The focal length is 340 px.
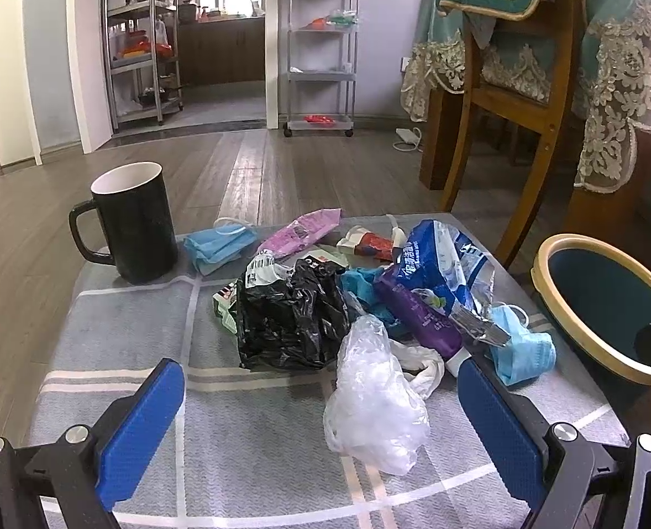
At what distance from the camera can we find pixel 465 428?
221mm

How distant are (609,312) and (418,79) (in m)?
0.88

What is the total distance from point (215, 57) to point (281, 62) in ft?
6.28

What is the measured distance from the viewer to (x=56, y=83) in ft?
4.25

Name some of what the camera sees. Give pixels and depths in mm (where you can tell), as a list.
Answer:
- crumpled black bag (292,312): 232 mm
- blue mask (524,350): 238 mm
- bin (602,306): 406 mm
- black mug (135,223): 302 mm
- pink wrapper (300,231): 367 mm
- clear bag (375,406)

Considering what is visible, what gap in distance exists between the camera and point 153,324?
0.29 metres

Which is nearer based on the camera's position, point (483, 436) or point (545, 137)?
point (483, 436)

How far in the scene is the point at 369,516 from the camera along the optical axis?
16.9 centimetres

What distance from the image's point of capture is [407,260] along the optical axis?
0.920 ft

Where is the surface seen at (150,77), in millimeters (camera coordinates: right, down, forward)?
(-1400, -1512, 2169)

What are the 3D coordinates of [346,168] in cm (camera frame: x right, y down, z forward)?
(8.1, -36.4, 125.4)

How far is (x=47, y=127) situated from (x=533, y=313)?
94.62 inches

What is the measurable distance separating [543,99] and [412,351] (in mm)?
662

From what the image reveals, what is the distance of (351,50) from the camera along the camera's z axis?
1.41 meters

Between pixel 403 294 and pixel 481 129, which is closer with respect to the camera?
pixel 403 294

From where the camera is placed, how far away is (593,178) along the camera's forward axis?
0.43m

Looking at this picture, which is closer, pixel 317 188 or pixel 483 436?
pixel 483 436

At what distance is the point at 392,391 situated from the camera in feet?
0.60
